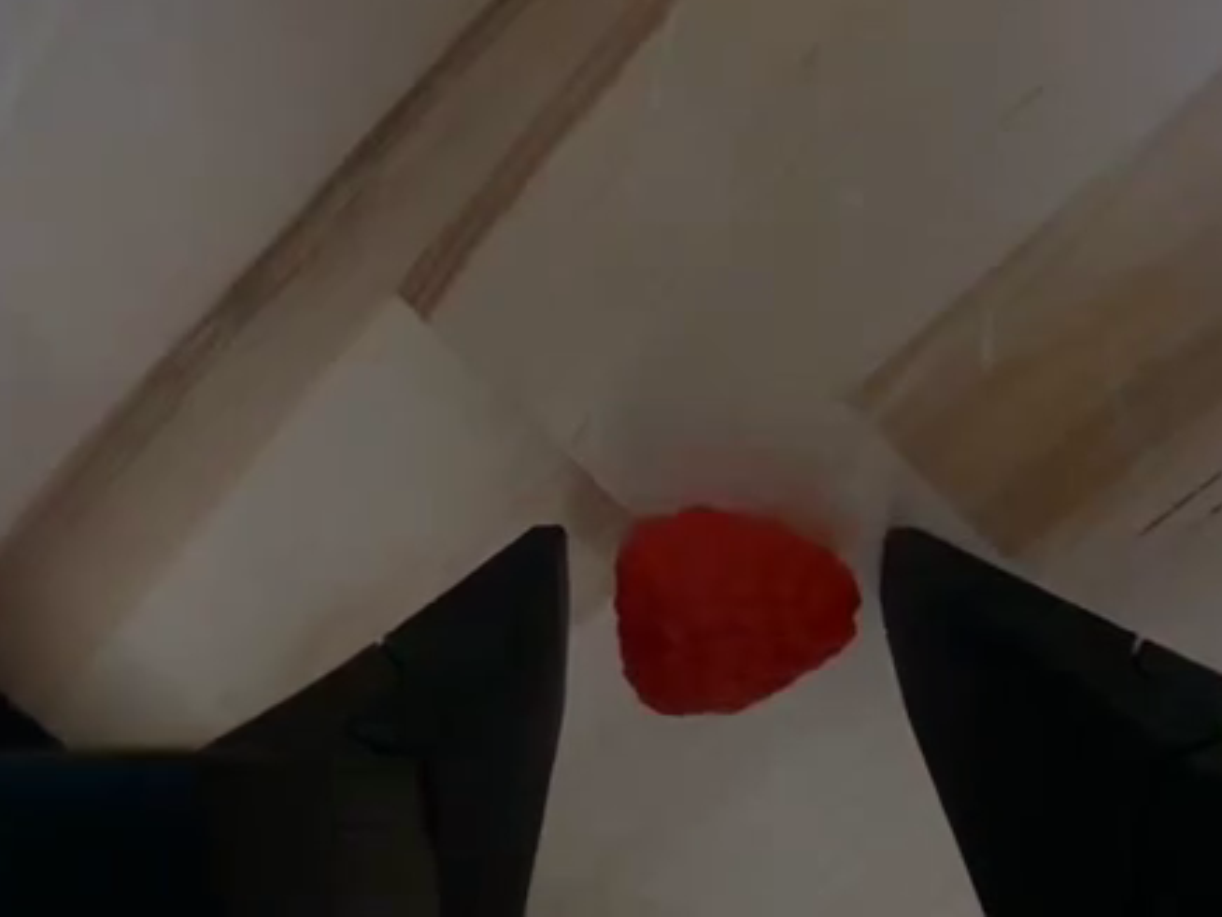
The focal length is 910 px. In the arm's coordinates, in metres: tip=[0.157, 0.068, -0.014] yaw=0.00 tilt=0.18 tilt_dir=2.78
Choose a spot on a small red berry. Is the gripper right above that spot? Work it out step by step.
Small red berry: at (730, 612)
Where the gripper would land: (728, 578)
Offset right in the picture ≈ 0.001 m
Offset up in the picture ≈ 0.003 m
Picture right, in the arm's axes = (cos(yaw), sin(yaw)) = (cos(0.00), sin(0.00)) = (1.000, 0.000)
Picture up, in the arm's axes = (-sin(yaw), cos(yaw)) = (0.000, 1.000)
Move = offset right · picture right + offset up · picture up = 0.001 · (1.000, 0.000) + 0.003 · (0.000, 1.000) = (0.001, 0.003) m
Target = tip + move = (0.157, 0.068) + (0.001, 0.003) = (0.158, 0.071) m
Distance to move = √(0.001² + 0.003²) = 0.003 m
Lined up (within 0.02 m)? 0.003 < 0.02, so yes
